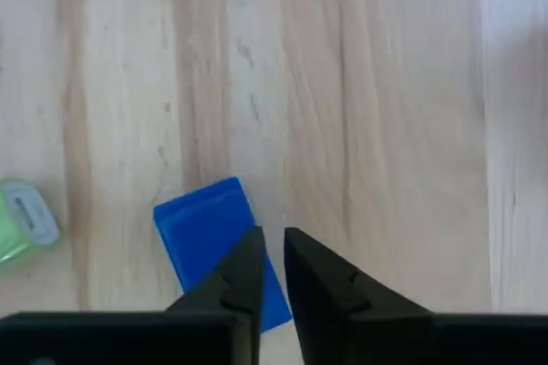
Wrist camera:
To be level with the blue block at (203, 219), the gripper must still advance 17 mm.
